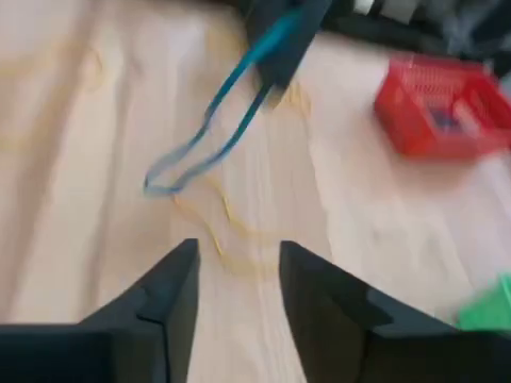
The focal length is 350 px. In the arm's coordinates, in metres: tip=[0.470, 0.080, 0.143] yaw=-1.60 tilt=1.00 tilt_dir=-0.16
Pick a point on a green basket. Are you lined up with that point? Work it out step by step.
Green basket: at (508, 309)
Where the gripper would land if it went straight down: (179, 350)
Gap right in the image ≈ 0.226 m
Gap up in the image ≈ 0.028 m
Image right, in the arm's axes = (cos(yaw), sin(yaw)) = (cos(-1.60), sin(-1.60)) = (-0.029, -1.000)
Image up, in the arm's axes = (-sin(yaw), cos(yaw)) = (1.000, -0.029)
Move = gap right × image right + gap up × image up = 0.226 × (-0.029, -1.000) + 0.028 × (1.000, -0.029) = (0.021, -0.227) m
Goal = tip + move = (0.470, 0.080) + (0.021, -0.227) = (0.491, -0.147) m
Length of the move = √(0.021² + (-0.227)²) = 0.228 m
Lined up (within 0.02 m)? 0.228 ≥ 0.02, so no
